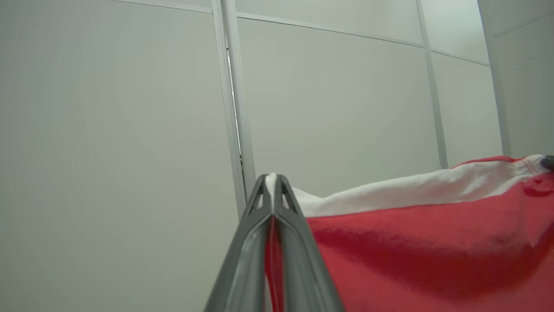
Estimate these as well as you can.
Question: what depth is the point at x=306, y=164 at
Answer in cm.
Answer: About 75.9 cm from the camera.

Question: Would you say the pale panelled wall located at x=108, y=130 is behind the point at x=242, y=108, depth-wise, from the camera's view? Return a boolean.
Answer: False

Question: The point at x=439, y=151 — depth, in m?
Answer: Depth: 1.049 m.

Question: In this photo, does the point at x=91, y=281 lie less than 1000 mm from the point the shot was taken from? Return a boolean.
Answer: True

